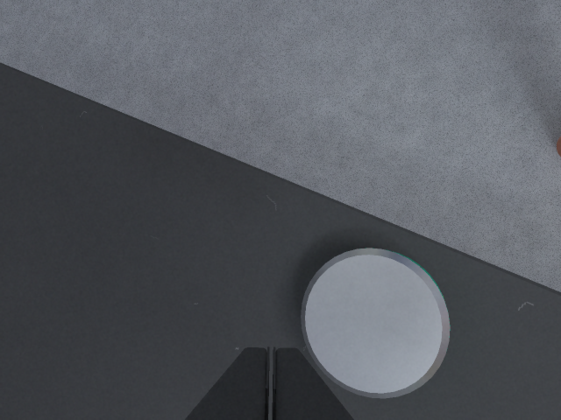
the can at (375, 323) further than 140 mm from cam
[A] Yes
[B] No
A
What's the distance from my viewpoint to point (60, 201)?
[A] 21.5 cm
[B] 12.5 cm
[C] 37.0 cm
C
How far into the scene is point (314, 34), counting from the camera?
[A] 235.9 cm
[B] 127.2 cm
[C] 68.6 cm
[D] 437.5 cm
B
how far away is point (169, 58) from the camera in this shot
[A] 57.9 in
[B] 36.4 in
A
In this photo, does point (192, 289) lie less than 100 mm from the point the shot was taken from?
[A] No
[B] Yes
A
